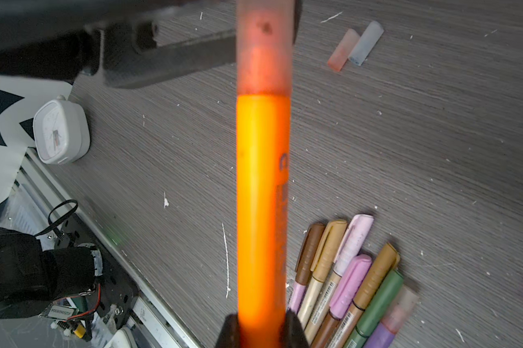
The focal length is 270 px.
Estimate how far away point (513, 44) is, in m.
0.219
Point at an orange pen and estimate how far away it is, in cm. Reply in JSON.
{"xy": [262, 200], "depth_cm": 7.4}
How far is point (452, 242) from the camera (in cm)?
22.4
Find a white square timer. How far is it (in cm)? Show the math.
Position in the image: (61, 131)
Edge pixels: (33, 135), (87, 124)
Apparent span = sqrt((87 - 33)^2 + (135 - 124)^2) = 55 px
Physical span ≈ 9.9 cm
Distance from the camera = focal length * physical span / apparent span = 270 * 9.9 / 55 = 48.6 cm
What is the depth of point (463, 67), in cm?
23.3
